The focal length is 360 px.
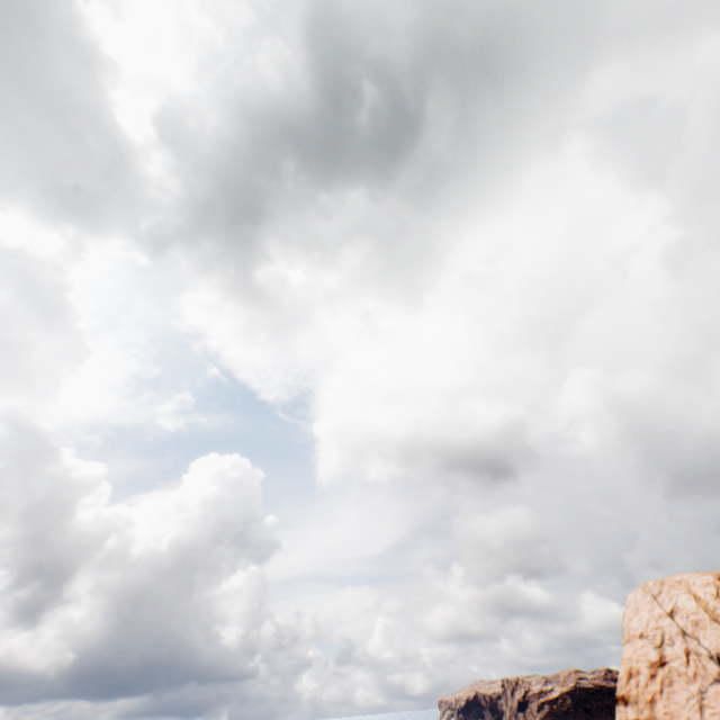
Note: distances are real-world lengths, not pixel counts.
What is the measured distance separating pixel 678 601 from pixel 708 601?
742cm

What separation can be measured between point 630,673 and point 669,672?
6703mm

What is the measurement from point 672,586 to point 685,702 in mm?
18349

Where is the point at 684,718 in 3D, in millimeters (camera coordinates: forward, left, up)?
(58969, -53164, -58692)

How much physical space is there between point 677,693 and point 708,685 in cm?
536

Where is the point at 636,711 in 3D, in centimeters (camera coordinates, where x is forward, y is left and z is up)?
(6412, -4920, -6262)

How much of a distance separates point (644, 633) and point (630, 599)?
7105 millimetres

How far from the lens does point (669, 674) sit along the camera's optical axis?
63.8m

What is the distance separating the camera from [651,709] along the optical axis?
62688 mm

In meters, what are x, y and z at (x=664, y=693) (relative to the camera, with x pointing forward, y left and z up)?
(62.69, -52.99, -58.08)

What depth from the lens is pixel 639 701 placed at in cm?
6462

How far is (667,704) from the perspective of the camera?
6144 cm

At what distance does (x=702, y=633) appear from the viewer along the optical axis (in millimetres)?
62281

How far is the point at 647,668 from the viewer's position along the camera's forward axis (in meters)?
66.6

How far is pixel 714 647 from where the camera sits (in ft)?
196

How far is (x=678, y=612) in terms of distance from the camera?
2657 inches

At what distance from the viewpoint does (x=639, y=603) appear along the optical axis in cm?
7450
